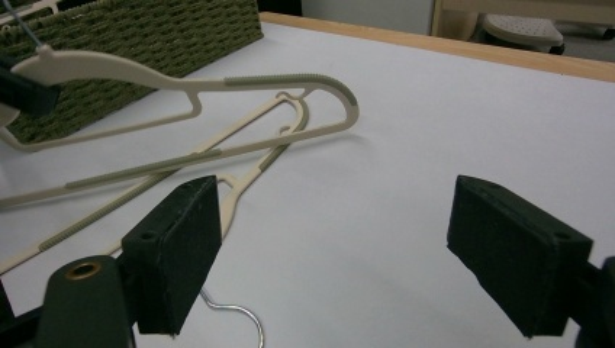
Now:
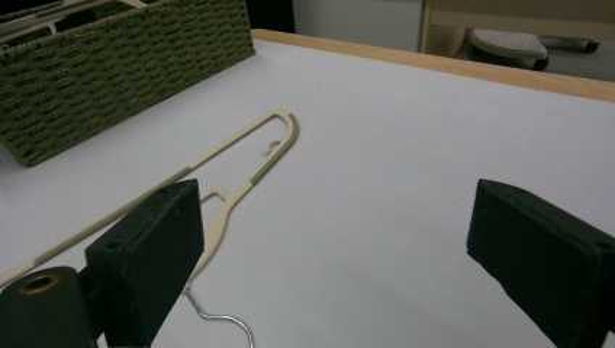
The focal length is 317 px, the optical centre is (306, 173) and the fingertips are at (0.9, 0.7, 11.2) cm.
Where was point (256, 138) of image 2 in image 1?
[264, 123]
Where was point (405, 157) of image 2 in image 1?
[418, 143]
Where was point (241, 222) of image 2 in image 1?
[250, 209]
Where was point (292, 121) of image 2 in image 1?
[302, 105]
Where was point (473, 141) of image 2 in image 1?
[490, 127]
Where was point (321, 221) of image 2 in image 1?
[331, 209]
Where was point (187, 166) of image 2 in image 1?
[195, 151]
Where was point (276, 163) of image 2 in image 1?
[285, 149]
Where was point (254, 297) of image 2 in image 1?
[264, 288]
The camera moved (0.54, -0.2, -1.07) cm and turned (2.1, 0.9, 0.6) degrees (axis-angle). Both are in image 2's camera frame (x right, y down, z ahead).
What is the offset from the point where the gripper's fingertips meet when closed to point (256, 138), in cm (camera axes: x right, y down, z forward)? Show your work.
Same point in image 1: (264, 123)
Lens distortion: small
Without the rotation = (264, 123) rotated by (-2.1, -0.9, -0.6) degrees = (259, 135)
Parallax in x = 259 - 256 = 3 px, too small to triangulate
Depth: about 35.8 cm
Right of the camera: about -5.8 cm
Down from the camera: about -4.0 cm
Offset = (right, down, depth) - fingertips = (-5.8, -4.0, 35.8) - (0.9, 0.7, 11.2) = (-6.7, -4.7, 24.6) cm
Between the fingers? no
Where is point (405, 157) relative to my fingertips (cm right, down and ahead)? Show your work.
Same point in image 1: (418, 143)
Lens distortion: small
Without the rotation = (418, 143) rotated by (-2.1, -0.9, -0.6) degrees = (412, 154)
Parallax in x = 412 - 405 = 7 px, too small to triangulate
Depth: about 30.1 cm
Right of the camera = (x - centre x) * depth / focal length = (405 - 306) * 30.1 / 317 = 9.4 cm
Down from the camera = (y - centre y) * depth / focal length = (157 - 173) * 30.1 / 317 = -1.5 cm
Offset = (right, down, depth) - fingertips = (9.4, -1.5, 30.1) - (0.9, 0.7, 11.2) = (8.5, -2.2, 18.9) cm
Between the fingers? no
